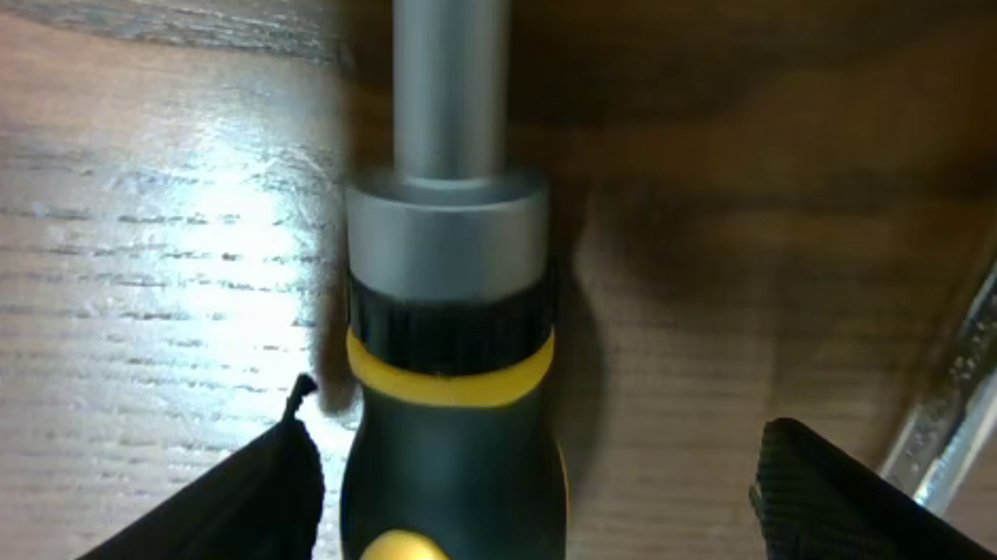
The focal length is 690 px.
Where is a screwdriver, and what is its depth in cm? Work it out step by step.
Position in the image: (452, 478)
Opposite edges: (348, 226), (546, 226)
Size in pixels = 546 − 348 = 198 px
True size ≈ 2.1 cm
Depth = focal length × true size / size in pixels = 690 × 2.1 / 198 = 7.3 cm
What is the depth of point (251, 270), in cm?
9.4
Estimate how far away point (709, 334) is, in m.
0.102
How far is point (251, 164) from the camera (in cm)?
8.8
